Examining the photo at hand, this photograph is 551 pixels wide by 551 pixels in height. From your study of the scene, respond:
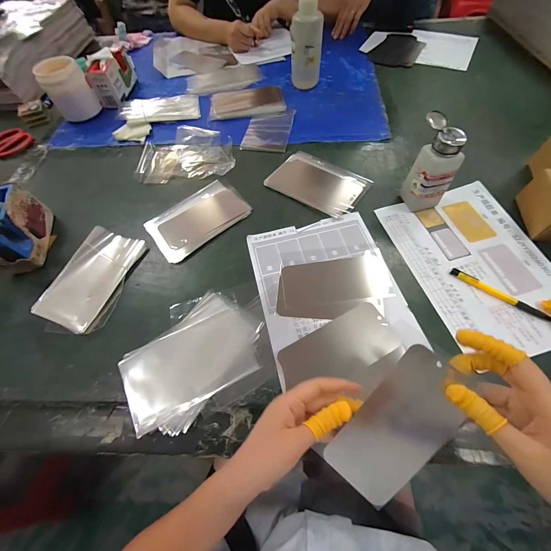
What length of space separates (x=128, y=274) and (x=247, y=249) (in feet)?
0.660

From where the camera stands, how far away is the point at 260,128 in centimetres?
61.7

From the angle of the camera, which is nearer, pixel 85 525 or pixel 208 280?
pixel 208 280

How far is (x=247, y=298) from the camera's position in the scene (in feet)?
1.343

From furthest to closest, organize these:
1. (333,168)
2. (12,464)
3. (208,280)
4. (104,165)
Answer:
(12,464)
(104,165)
(333,168)
(208,280)

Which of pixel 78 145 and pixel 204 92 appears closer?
pixel 78 145

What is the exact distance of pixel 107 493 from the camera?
90.5 cm

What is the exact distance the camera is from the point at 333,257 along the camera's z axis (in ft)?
1.429

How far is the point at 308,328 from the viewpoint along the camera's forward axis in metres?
0.382

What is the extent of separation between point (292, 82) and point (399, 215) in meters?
0.485

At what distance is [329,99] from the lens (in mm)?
655

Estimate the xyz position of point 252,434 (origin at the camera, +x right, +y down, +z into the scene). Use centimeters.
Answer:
(-2.3, 15.9, 26.4)

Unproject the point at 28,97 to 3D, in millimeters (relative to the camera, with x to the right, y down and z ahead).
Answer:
(-657, -475, 701)

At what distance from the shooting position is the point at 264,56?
30.36 inches

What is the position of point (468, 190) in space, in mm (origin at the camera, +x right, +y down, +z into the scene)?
(356, -157, 485)

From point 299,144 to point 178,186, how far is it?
0.277 metres

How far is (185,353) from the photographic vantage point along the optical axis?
37.6 centimetres

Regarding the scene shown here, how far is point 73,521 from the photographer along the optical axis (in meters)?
0.875

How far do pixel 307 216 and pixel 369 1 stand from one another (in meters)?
0.759

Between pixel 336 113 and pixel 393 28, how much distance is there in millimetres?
531

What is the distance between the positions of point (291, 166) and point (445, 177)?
10.62 inches

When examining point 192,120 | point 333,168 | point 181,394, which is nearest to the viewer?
point 181,394

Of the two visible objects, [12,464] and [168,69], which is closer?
[168,69]
